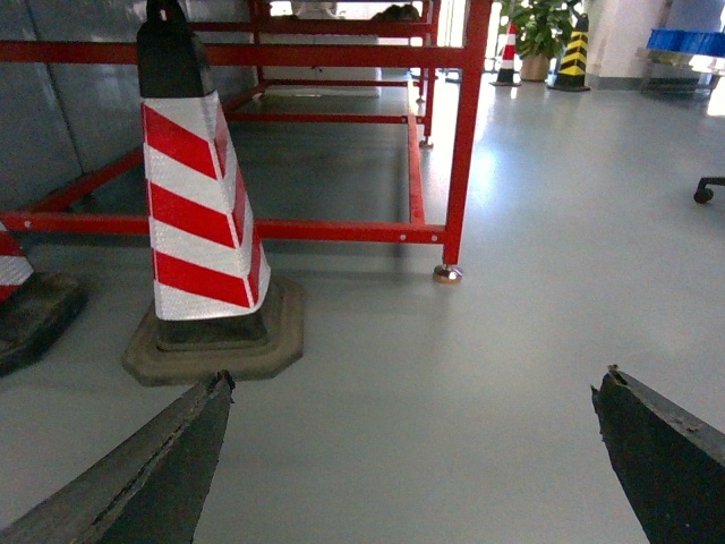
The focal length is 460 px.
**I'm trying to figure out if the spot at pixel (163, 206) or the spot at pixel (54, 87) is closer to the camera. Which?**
The spot at pixel (163, 206)

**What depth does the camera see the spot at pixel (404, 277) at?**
1.257 metres

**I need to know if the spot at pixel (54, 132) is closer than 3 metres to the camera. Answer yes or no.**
Yes

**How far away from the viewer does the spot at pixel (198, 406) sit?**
0.087 metres

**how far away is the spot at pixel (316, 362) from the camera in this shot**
0.954 metres

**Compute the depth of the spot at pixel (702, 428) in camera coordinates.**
0.075 metres

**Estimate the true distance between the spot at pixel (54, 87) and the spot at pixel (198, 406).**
1.923 metres

